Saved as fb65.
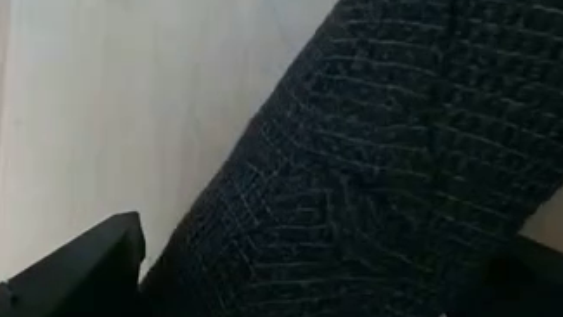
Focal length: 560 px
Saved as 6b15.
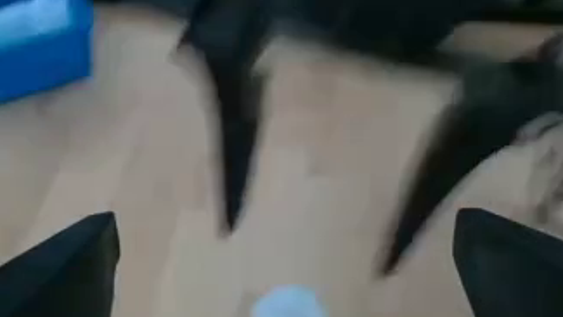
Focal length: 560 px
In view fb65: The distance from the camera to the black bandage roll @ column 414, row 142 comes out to 3 inches.
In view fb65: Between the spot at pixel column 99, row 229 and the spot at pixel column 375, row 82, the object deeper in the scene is the spot at pixel column 99, row 229.
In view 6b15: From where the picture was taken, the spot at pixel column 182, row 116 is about 17 inches away.
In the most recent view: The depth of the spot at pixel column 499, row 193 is 15 inches.
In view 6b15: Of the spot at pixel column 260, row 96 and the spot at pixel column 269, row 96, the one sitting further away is the spot at pixel column 269, row 96.
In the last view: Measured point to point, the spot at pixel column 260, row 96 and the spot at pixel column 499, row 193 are 9 inches apart.
